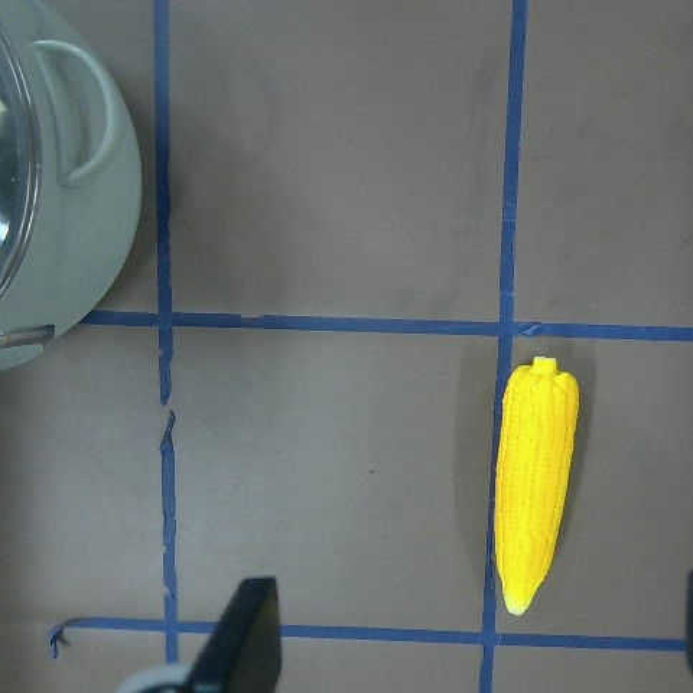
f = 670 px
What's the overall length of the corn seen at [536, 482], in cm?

18.7

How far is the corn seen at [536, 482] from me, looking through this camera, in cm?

44.3

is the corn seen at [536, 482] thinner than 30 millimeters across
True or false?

false

